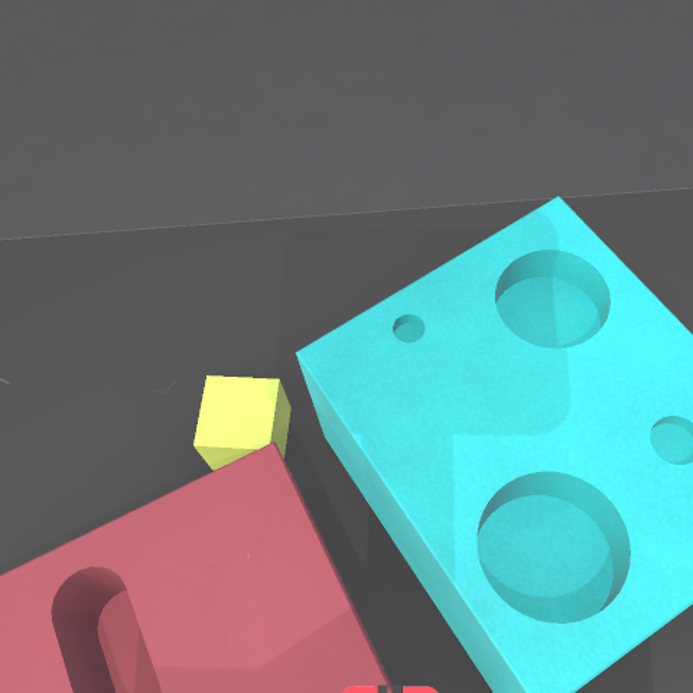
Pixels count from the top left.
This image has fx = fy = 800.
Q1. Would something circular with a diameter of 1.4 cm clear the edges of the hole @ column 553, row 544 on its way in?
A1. yep

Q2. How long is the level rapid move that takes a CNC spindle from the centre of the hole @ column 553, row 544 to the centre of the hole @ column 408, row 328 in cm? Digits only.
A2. 5.4

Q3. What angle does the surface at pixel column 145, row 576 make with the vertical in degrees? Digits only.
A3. 90

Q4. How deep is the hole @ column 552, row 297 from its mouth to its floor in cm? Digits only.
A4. 1.2

